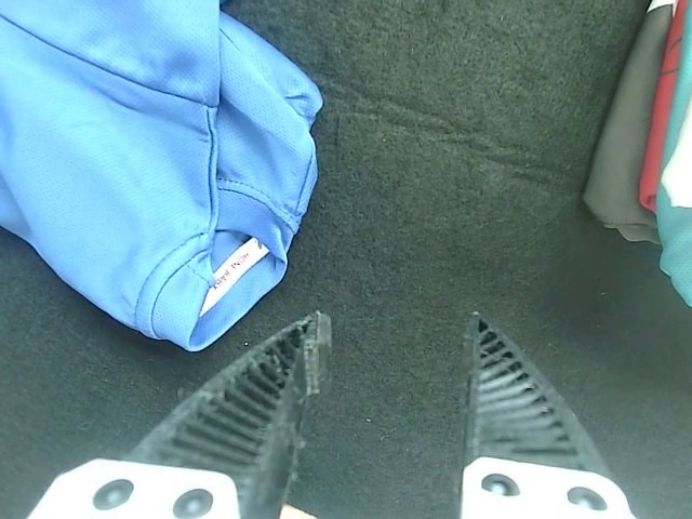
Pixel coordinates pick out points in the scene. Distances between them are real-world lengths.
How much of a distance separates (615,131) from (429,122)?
0.09 meters

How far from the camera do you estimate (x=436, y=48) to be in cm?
23.9

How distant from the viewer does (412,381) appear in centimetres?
25.4

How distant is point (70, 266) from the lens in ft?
0.68

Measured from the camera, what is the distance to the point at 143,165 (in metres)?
0.20

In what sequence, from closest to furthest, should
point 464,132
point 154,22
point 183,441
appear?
point 183,441 → point 154,22 → point 464,132

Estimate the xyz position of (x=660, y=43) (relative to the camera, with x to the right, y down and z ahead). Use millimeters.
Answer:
(140, -101, 227)

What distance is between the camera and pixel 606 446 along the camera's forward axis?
0.863ft

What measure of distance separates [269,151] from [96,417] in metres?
0.16

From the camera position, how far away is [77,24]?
0.19 metres

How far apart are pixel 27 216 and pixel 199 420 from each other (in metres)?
0.16

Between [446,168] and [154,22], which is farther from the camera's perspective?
[446,168]

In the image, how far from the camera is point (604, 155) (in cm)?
23.9

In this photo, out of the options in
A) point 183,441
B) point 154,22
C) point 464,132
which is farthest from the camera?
point 464,132

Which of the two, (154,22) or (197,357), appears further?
(197,357)

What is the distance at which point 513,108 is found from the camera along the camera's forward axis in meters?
0.24

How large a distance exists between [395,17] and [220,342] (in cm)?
18.2

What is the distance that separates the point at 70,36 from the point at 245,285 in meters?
0.12

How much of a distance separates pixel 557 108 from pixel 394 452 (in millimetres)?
195

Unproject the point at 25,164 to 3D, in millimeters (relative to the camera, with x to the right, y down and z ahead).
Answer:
(-134, -38, 197)

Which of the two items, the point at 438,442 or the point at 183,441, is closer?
the point at 183,441

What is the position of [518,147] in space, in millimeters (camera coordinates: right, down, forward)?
(80, -57, 246)

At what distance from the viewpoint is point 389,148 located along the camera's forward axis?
24.3 centimetres
